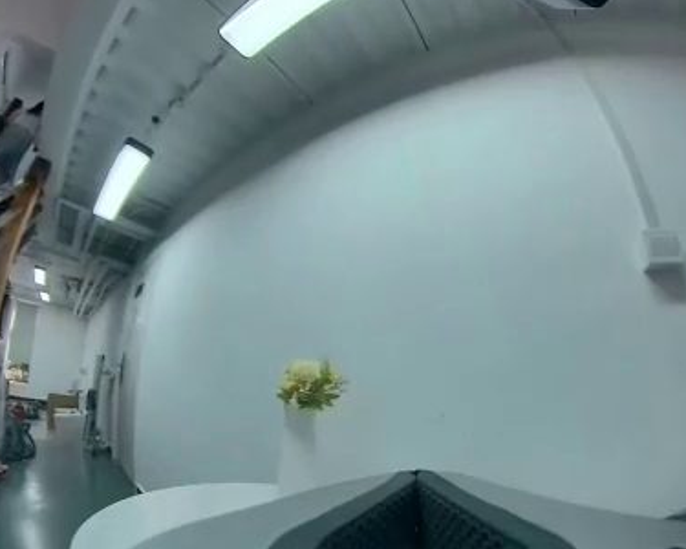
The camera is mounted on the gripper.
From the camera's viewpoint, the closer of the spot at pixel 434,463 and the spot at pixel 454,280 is the spot at pixel 434,463.
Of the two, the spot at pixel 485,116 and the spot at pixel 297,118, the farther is the spot at pixel 297,118.
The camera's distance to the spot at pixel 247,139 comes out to 2.082 m.
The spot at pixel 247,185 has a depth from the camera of 1.762 m.
